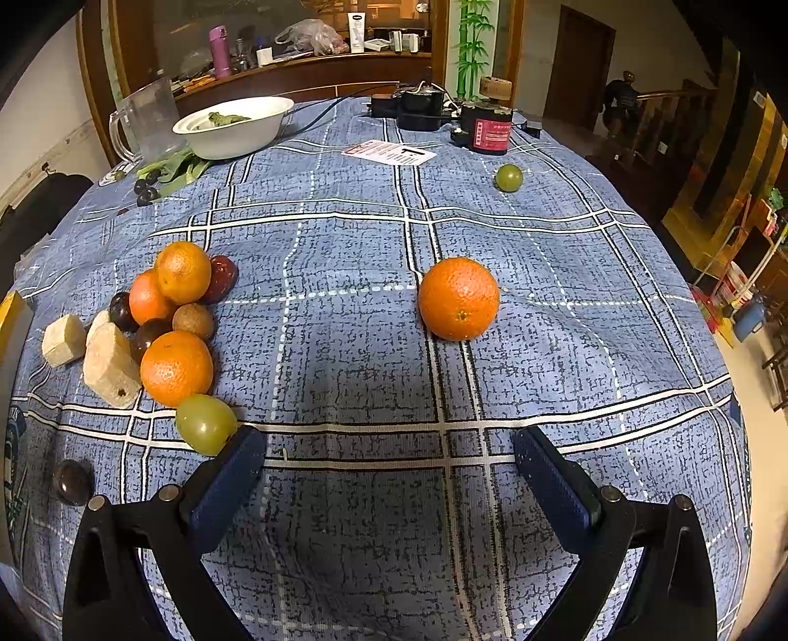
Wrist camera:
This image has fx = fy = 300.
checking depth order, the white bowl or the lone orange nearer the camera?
lone orange
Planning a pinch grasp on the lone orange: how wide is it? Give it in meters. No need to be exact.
0.03
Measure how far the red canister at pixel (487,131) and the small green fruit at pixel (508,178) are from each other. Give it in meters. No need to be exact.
0.09
